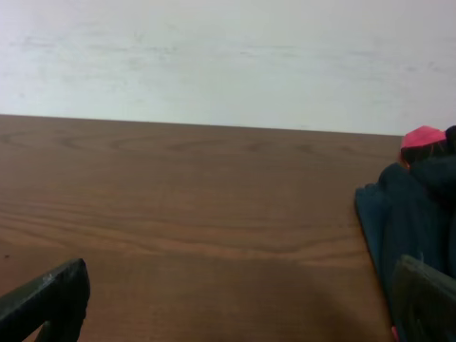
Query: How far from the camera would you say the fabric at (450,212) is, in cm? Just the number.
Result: 37.0
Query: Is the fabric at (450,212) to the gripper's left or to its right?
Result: right
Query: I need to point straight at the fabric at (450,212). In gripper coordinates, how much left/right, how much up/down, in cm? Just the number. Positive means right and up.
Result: 25.6, -12.9
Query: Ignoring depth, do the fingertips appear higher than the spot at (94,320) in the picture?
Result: yes
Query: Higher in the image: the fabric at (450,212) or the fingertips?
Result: the fabric at (450,212)
